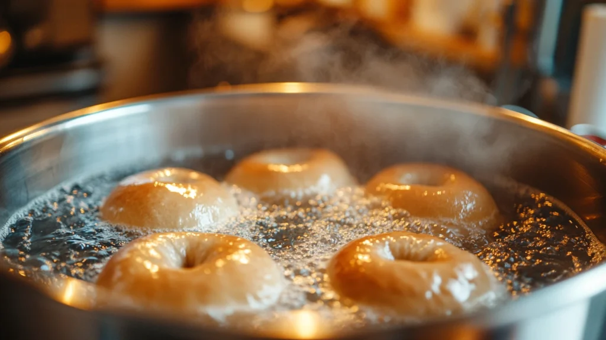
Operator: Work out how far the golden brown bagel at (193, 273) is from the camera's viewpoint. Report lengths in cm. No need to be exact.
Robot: About 44 centimetres.
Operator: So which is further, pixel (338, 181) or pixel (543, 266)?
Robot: Pixel (338, 181) is the farther one.
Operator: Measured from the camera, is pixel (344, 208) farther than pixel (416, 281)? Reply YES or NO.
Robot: YES.
